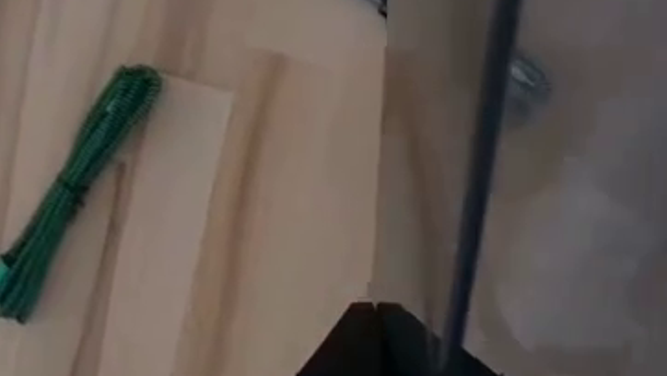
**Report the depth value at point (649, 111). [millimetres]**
288 millimetres

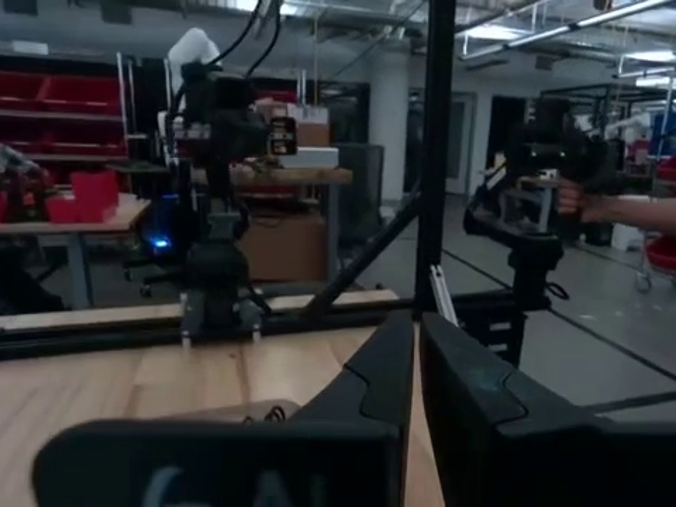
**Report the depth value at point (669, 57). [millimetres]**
4679 millimetres

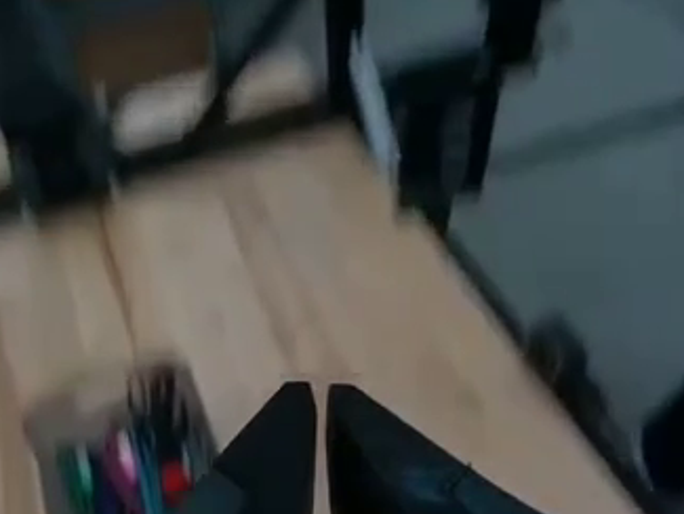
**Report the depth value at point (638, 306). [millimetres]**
1761 millimetres

